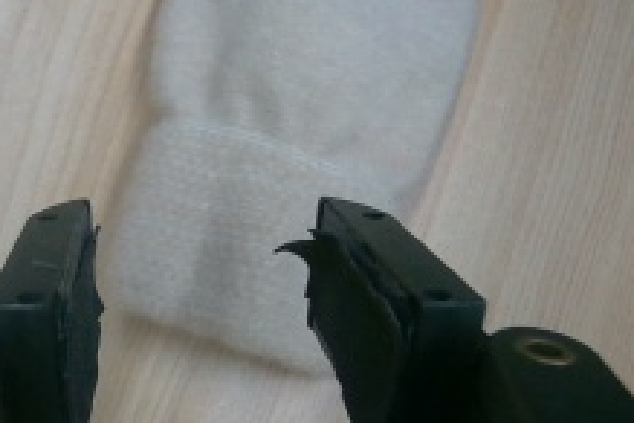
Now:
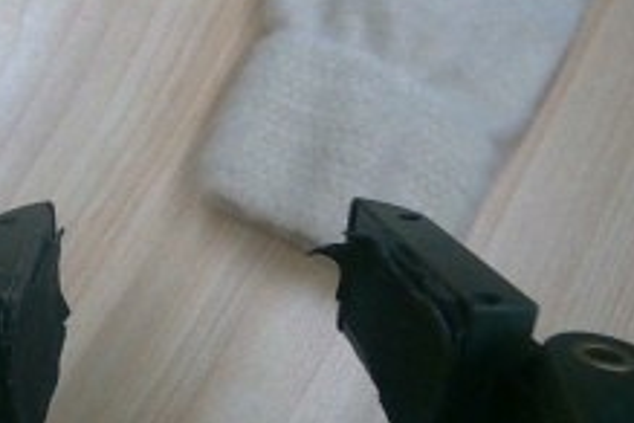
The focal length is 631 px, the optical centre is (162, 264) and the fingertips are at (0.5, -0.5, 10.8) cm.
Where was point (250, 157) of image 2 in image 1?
[154, 267]
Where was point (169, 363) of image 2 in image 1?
out of view
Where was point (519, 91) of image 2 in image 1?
[417, 140]
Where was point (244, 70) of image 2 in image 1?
[136, 168]
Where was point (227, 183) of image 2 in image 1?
[134, 299]
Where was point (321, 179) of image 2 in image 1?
[228, 282]
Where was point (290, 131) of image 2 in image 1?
[192, 231]
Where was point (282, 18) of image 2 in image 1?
[166, 105]
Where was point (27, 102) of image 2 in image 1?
out of view
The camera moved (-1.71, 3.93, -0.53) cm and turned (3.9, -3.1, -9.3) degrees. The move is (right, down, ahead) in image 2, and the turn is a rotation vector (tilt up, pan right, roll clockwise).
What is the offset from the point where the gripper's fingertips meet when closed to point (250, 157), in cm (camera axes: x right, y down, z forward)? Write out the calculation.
In image 1: (154, 267)
Lens distortion: small
Corrected for the turn = (154, 267) rotated by (-3.9, 3.1, 9.3) degrees = (184, 311)
Shift in y = 311 - 157 = 154 px
Pixels from centre = 311 - 264 = 47 px
Depth = (focal length * move down - pixels from centre * move ahead) / shift = (631 * 3.93 - 47 * (-0.53)) / 154 = (2479.83 - (-24.91)) / 154 = 2504.74 / 154 = 16.3 cm
Right of the camera = (x - centre x) * depth / focal length = (250 - 162) * 16.3 / 631 = 2.3 cm
Down from the camera = (y - centre y) * depth / focal length = (157 - 264) * 16.3 / 631 = -2.8 cm
From the fingertips = (right, down, depth) - fingertips = (2.3, -2.8, 16.3) - (0.5, -0.5, 10.8) = (1.8, -2.3, 5.5) cm
Between the fingers? no
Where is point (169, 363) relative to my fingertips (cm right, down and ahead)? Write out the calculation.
In image 1: out of view, so can't triangulate
Depth: about 16.9 cm
Right of the camera = (x - centre x) * depth / focal length = (169 - 162) * 16.9 / 631 = 0.2 cm
Down from the camera = (y - centre y) * depth / focal length = (363 - 264) * 16.9 / 631 = 2.7 cm
From the fingertips = (right, down, depth) - fingertips = (0.2, 2.7, 16.9) - (0.5, -0.5, 10.8) = (-0.3, 3.2, 6.1) cm
Between the fingers? no
